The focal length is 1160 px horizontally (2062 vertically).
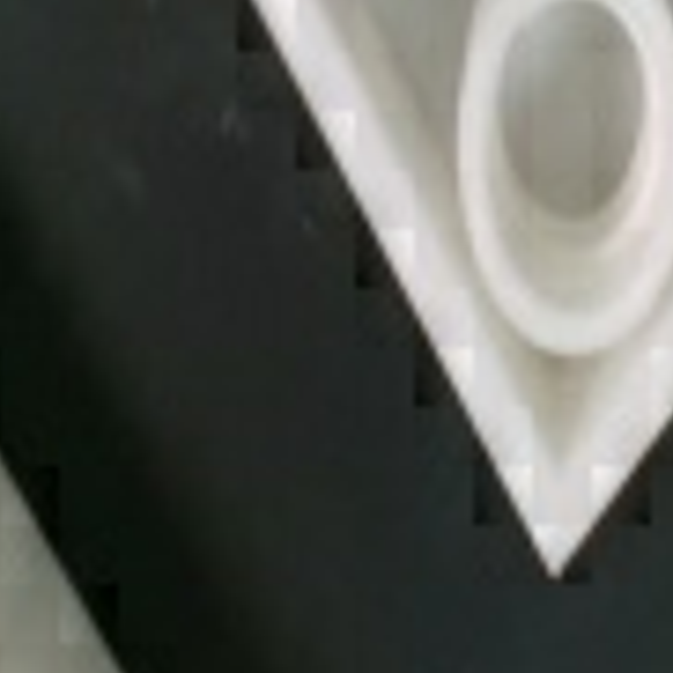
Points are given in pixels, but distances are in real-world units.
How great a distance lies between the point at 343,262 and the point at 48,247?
0.155ft

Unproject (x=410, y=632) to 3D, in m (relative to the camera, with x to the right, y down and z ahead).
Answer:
(0.013, 0.029, 0.202)

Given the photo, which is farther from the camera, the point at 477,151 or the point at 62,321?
the point at 62,321

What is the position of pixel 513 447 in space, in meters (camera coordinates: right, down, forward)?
(0.024, 0.009, 0.161)

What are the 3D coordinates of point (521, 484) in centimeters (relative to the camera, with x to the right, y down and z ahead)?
(2.6, 1.2, 16.1)

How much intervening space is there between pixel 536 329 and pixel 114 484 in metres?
0.080

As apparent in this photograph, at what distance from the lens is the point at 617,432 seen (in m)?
0.160

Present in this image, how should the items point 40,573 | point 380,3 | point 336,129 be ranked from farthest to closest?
point 40,573, point 380,3, point 336,129

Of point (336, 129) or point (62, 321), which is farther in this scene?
point (62, 321)

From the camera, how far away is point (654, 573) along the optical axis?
0.195 metres

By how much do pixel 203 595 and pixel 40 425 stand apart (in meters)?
0.031

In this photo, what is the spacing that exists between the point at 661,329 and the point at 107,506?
9.7 centimetres

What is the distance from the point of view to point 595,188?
0.182 meters

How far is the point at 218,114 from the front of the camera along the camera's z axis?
0.192 metres

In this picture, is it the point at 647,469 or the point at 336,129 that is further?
the point at 647,469

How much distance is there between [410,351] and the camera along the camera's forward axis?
194 mm

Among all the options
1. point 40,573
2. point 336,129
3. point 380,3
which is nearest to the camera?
point 336,129

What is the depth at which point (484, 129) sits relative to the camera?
158 millimetres

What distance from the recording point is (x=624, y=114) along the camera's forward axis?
18.0 centimetres

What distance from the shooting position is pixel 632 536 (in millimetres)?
194

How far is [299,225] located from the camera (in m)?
0.193

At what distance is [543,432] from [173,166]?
6.7cm
